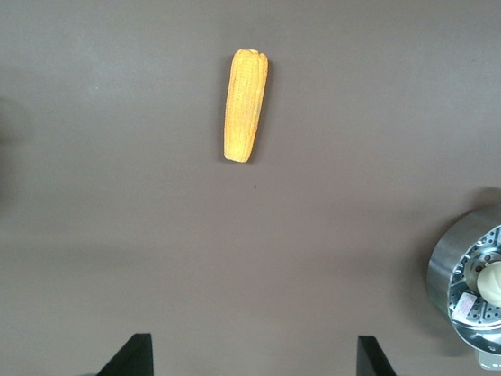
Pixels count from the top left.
What depth does the camera see the corn at? 18.4 inches
Can you estimate how wide the corn actually is? 1.8 inches
The length of the corn is what? 6.0 inches
